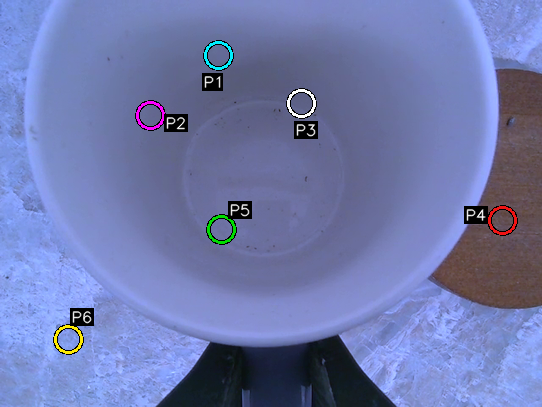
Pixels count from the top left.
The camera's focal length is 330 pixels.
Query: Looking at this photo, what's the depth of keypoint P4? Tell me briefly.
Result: In camera coordinates, keypoint P4 has a depth of 148 mm.
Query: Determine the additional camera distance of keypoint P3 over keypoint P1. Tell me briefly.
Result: Keypoint P3 is more remote from the camera than keypoint P1 by 27 mm.
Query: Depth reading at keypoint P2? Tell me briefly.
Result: The camera is separated from keypoint P2 by 100 mm.
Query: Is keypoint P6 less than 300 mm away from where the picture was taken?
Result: yes
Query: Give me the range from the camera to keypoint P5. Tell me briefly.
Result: From where the picture was taken, keypoint P5 is about 131 mm away.
